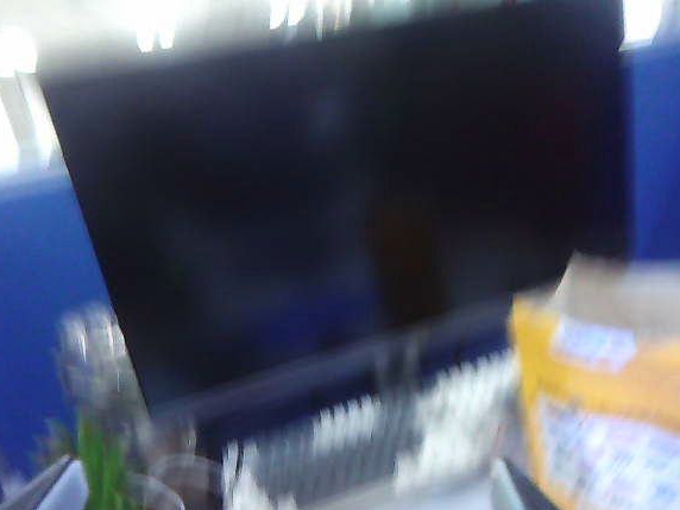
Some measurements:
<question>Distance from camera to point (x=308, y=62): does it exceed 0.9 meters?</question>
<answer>No.</answer>
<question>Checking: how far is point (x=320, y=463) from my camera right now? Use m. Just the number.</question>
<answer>0.685</answer>
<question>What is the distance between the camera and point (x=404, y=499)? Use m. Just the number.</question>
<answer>0.629</answer>
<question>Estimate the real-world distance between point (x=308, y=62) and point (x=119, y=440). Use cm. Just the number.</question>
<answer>44.3</answer>
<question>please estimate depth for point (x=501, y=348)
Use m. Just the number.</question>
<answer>0.814</answer>
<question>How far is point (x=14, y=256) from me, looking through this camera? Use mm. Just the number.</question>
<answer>691</answer>
